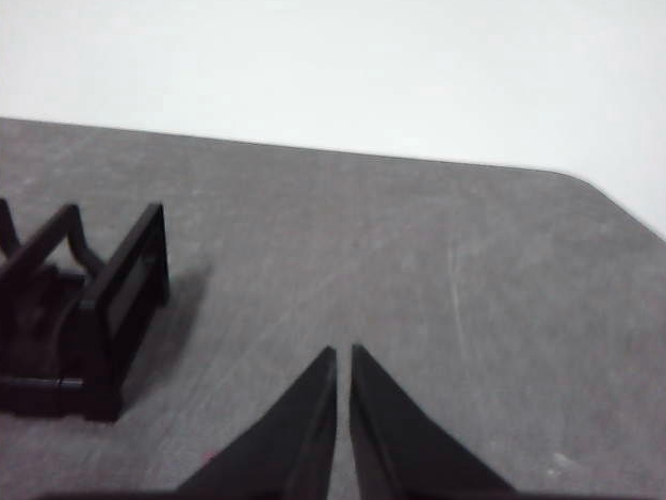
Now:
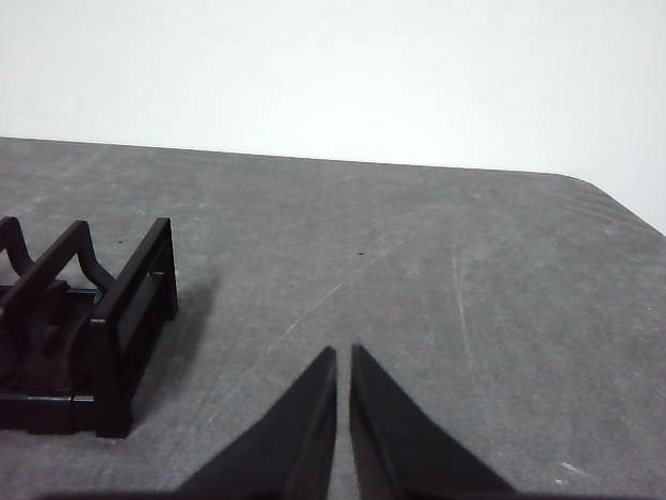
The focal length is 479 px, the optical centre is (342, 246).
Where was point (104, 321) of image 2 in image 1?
[94, 305]
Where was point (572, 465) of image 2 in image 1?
[564, 456]
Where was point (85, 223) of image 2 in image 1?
[76, 206]
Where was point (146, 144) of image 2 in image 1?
[140, 129]
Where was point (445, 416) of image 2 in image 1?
[439, 407]
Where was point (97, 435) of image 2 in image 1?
[86, 419]
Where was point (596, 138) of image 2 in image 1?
[592, 135]
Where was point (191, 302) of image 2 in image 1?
[183, 288]
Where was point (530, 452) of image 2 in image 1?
[523, 444]
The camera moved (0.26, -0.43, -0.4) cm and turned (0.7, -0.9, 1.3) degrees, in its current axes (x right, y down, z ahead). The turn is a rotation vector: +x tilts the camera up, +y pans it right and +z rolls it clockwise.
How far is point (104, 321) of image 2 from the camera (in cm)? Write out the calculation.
Match in image 1: (94, 305)
Lens distortion: small
With the camera's turn undone = (94, 305) rotated by (-0.7, 0.9, -1.3) degrees = (105, 316)
Shift in y = 316 - 321 = -5 px, too small to triangulate
Estimated depth ≈ 22.9 cm
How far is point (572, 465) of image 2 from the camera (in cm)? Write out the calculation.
Match in image 1: (564, 456)
Lens distortion: small
With the camera's turn undone = (564, 456) rotated by (-0.7, 0.9, -1.3) degrees = (579, 459)
Shift in x = 579 - 572 = 7 px, too small to triangulate
Estimated depth ≈ 27.2 cm
